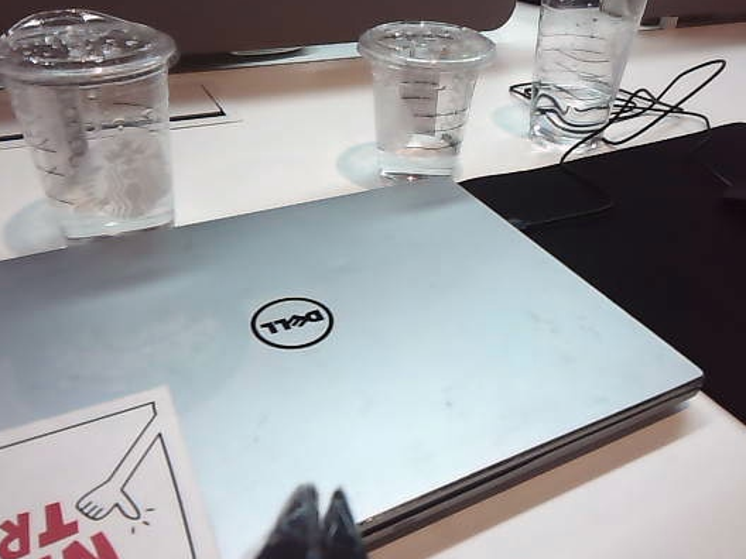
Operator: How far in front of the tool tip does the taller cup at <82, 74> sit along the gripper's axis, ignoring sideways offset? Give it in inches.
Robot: 10 in
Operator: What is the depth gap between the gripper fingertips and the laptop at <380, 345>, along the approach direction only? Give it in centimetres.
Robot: 18 cm
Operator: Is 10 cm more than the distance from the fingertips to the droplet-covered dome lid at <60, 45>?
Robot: Nope
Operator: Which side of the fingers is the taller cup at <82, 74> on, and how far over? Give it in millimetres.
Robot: Left by 140 mm
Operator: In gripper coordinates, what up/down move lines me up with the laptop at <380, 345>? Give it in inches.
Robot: Down by 4 in
